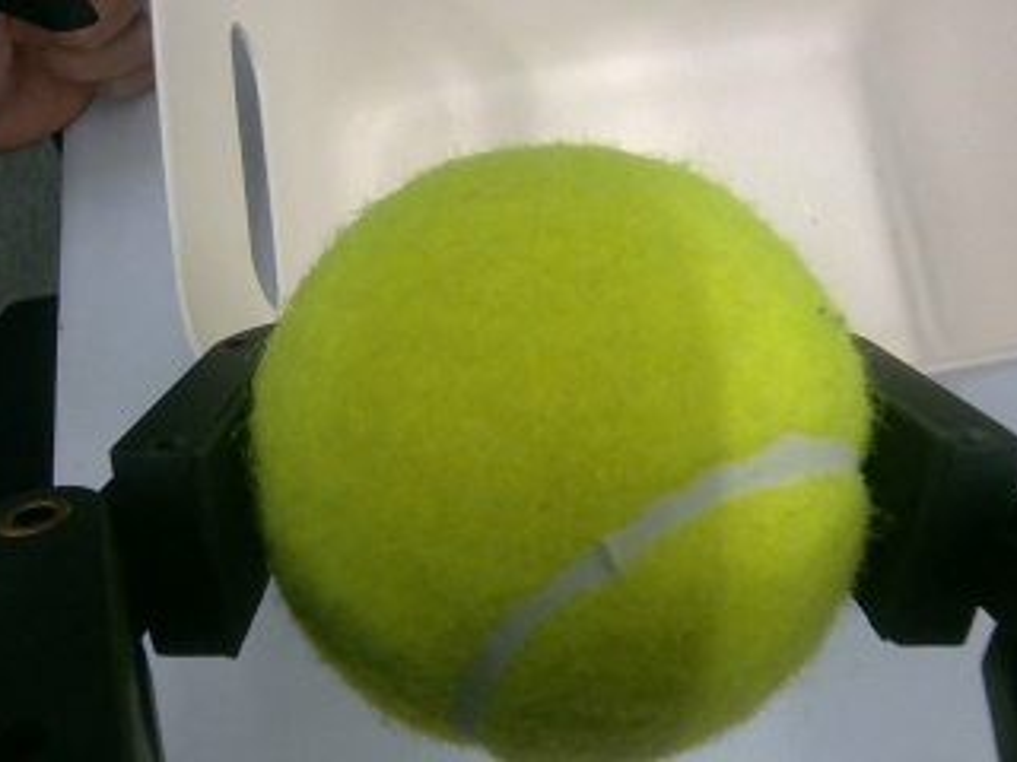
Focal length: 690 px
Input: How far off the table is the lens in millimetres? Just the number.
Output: 274
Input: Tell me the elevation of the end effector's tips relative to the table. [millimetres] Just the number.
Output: 163
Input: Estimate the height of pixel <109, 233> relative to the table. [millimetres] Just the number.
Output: 0
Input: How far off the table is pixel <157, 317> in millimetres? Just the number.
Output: 0
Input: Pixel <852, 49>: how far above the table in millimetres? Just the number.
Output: 16
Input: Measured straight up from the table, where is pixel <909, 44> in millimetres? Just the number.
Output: 27
